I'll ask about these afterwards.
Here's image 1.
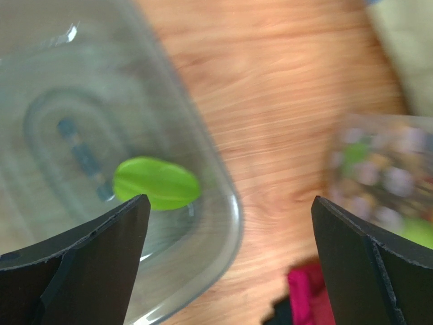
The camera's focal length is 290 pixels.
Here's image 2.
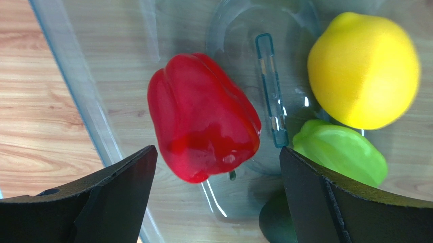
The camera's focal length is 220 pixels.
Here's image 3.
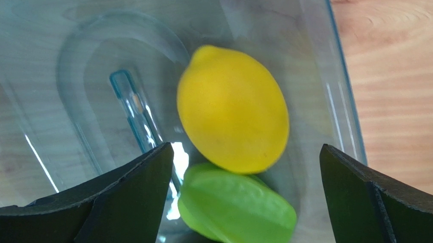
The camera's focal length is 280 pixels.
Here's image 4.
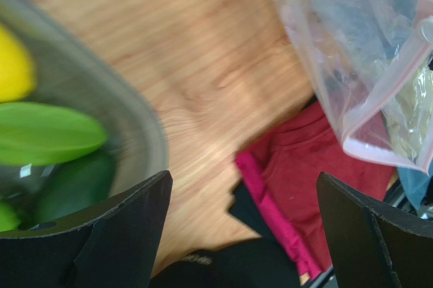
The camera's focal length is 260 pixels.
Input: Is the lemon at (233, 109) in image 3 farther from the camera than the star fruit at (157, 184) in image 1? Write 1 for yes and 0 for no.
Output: 0
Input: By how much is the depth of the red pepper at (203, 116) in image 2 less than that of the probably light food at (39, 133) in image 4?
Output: 9.7 centimetres
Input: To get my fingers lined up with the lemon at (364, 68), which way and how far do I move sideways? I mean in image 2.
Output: right by 9.5 centimetres
